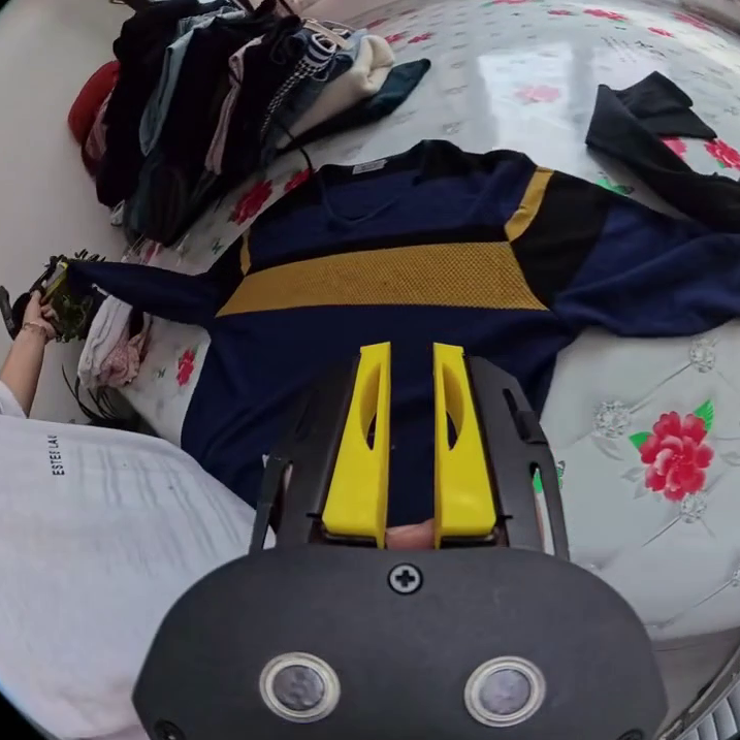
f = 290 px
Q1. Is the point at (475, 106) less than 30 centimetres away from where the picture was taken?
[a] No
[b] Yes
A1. [a] No

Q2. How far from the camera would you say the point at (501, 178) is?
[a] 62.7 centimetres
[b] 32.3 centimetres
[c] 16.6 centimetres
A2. [b] 32.3 centimetres

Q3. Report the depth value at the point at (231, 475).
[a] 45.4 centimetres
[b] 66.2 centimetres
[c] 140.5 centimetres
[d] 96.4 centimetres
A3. [a] 45.4 centimetres

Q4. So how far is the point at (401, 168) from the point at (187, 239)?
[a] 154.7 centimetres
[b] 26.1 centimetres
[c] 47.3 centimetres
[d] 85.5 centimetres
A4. [d] 85.5 centimetres

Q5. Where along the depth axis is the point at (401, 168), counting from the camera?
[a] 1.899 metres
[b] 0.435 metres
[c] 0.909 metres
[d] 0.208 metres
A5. [b] 0.435 metres

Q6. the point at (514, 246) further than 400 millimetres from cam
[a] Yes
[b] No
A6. [b] No

